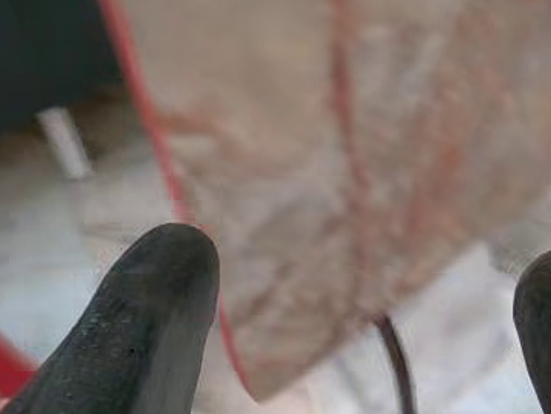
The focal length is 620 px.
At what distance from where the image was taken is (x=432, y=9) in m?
0.48

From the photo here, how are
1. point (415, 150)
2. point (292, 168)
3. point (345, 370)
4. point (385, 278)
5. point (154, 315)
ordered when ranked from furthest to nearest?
point (345, 370) > point (385, 278) > point (415, 150) > point (292, 168) > point (154, 315)

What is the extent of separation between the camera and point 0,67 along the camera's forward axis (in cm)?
95.4

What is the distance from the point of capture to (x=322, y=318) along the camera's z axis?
2.036 ft

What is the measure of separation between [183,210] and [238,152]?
0.06 meters

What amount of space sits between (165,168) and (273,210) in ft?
0.36

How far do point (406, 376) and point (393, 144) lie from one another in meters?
0.39

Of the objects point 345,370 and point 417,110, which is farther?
point 345,370

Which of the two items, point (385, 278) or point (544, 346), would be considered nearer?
point (544, 346)

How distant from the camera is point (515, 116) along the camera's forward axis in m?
0.65

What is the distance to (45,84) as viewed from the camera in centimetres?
100.1

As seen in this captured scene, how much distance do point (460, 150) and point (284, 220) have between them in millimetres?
216

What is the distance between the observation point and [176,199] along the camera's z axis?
1.421 feet

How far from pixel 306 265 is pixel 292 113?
0.16 meters

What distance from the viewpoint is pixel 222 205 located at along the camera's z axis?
45.5 centimetres

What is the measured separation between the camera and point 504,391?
2.854 feet

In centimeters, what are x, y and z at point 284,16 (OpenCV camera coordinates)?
(0.6, -12.0, 40.2)

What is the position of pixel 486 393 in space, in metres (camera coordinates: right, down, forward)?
(0.307, 0.273, 0.872)

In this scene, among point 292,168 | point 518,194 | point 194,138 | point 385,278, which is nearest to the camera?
point 194,138

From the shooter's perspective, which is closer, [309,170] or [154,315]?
[154,315]

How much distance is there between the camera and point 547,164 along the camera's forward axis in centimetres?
75.8

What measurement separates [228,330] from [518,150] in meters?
0.39

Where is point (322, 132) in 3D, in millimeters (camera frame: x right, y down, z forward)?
(36, -57, 479)
